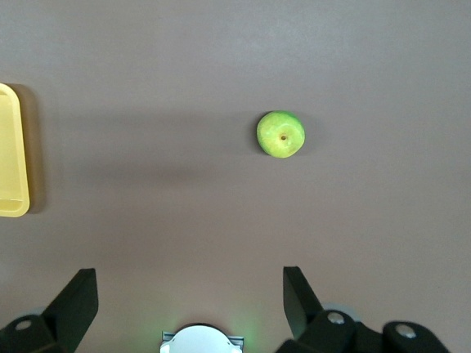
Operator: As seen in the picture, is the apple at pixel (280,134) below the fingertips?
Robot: No.
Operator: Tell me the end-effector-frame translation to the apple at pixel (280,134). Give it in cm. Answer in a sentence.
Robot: That's 13.0 cm right, 5.7 cm up and 37.0 cm forward.
